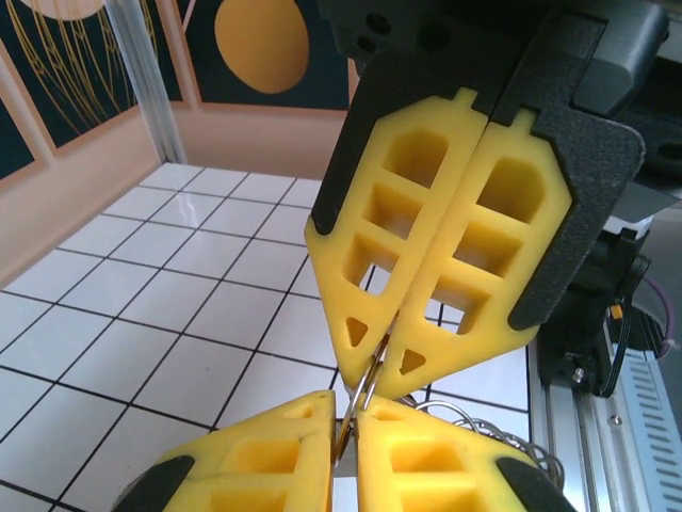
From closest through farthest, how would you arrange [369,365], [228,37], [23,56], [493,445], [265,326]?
[493,445] < [369,365] < [265,326] < [23,56] < [228,37]

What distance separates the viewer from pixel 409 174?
3.79 inches

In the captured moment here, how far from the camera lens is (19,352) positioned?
0.504 meters

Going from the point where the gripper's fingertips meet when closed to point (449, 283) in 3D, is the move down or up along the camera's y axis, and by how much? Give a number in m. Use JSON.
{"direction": "up", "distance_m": 0.029}

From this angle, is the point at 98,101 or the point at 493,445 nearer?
the point at 493,445

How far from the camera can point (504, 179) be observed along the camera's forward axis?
0.275 feet

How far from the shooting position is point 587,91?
7.3 centimetres

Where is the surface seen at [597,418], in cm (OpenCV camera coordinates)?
(25.2, 15.6, 40.8)

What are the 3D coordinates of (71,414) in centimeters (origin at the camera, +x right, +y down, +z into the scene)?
(-27.9, 16.3, 43.7)

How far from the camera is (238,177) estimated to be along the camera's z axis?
814 mm

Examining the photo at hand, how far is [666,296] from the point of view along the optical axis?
1.626 feet

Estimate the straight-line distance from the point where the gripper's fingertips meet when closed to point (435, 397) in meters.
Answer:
0.371

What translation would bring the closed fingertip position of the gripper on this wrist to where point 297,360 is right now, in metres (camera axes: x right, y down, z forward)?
(-0.048, 0.081, 0.385)

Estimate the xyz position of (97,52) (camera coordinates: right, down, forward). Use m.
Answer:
(-0.423, -0.360, 0.731)

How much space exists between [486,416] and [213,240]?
1.509ft

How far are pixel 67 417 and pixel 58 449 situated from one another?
3.4 centimetres

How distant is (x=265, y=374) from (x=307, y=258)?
0.660 feet

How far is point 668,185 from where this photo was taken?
0.348ft

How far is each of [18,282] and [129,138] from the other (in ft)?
1.185

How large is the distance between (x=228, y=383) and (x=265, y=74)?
0.564m

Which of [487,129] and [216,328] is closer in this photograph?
[487,129]

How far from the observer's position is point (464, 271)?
0.272 ft

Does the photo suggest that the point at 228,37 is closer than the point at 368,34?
No

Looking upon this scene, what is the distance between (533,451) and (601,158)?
38.7 cm

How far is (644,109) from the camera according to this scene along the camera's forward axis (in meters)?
0.094

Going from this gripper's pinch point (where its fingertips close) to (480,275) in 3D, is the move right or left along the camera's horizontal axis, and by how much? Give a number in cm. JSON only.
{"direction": "right", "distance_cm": 2.6}

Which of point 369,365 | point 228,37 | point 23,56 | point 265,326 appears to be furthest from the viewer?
point 228,37
